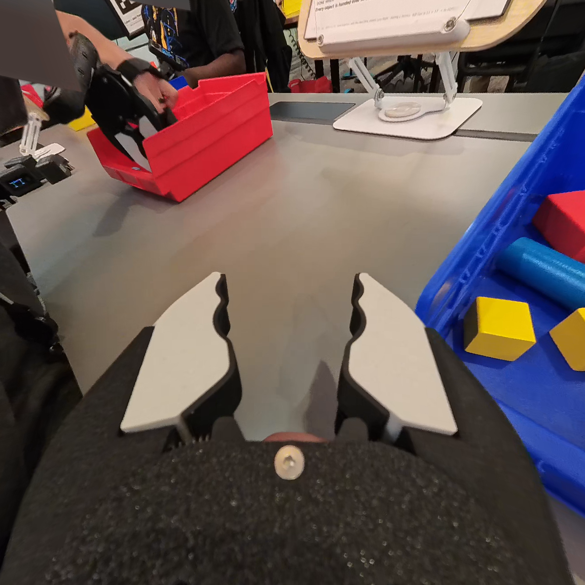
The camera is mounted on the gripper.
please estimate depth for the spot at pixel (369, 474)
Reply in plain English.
From the lens, the spot at pixel (369, 474) is about 4.7 centimetres away.

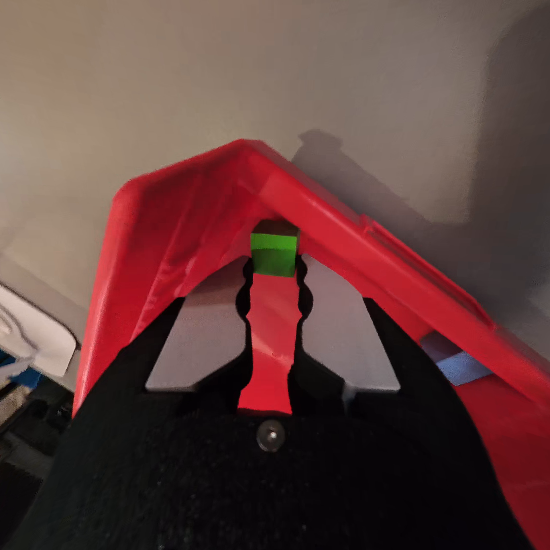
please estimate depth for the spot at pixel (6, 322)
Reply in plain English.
From the lens, the spot at pixel (6, 322) is about 31.3 centimetres away.

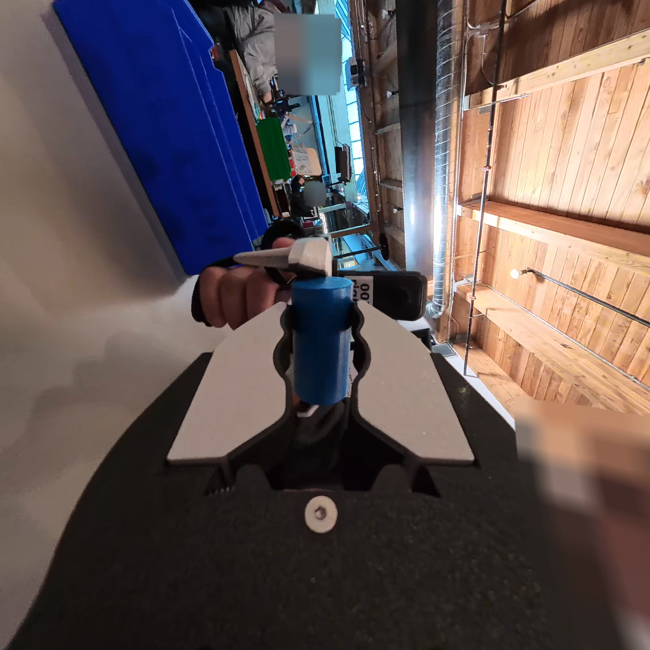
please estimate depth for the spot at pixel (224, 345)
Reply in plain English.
From the lens, the spot at pixel (224, 345) is about 9.6 centimetres away.

